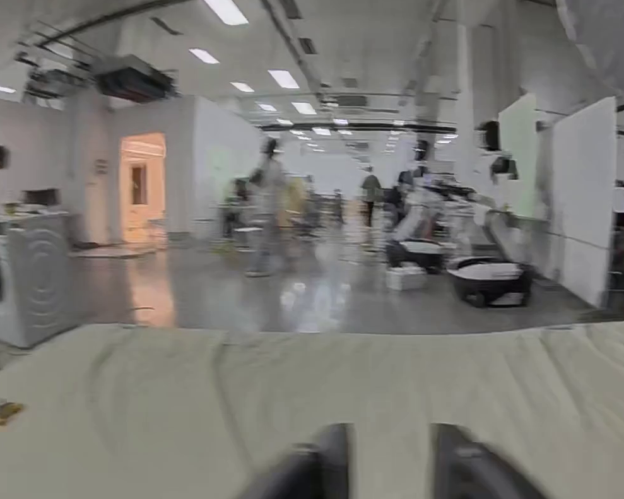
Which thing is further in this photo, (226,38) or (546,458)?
(226,38)

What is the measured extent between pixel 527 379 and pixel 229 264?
4.62 meters

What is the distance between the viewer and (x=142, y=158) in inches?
271.92

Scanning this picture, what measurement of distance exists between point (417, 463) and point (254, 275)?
12.836 ft

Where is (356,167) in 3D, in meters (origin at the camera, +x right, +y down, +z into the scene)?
(0.864, -1.683, 7.209)

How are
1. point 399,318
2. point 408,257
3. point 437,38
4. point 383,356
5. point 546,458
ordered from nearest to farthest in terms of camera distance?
1. point 546,458
2. point 383,356
3. point 399,318
4. point 408,257
5. point 437,38

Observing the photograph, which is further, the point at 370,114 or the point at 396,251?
the point at 370,114

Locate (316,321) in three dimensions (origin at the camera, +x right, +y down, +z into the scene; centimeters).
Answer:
(2.6, 54.7, 272.0)

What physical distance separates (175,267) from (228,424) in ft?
15.31

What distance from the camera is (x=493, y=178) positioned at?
2.56 m

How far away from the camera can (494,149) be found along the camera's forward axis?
8.656 feet

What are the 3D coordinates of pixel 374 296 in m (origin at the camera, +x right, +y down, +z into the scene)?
(0.566, 0.434, 3.234)

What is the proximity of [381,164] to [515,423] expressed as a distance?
7.03 metres

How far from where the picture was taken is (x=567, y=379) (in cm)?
60.7

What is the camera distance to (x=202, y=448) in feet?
1.67

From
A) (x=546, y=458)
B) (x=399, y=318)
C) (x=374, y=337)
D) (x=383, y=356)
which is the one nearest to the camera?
(x=546, y=458)

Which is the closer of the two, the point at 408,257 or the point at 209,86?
the point at 408,257

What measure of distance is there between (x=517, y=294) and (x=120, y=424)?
282.0 cm

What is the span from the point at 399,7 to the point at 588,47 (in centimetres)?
627.2

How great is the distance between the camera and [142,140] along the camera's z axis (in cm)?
685.9

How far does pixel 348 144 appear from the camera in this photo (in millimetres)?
7180

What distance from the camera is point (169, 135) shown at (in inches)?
266.40

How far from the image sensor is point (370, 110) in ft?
24.21
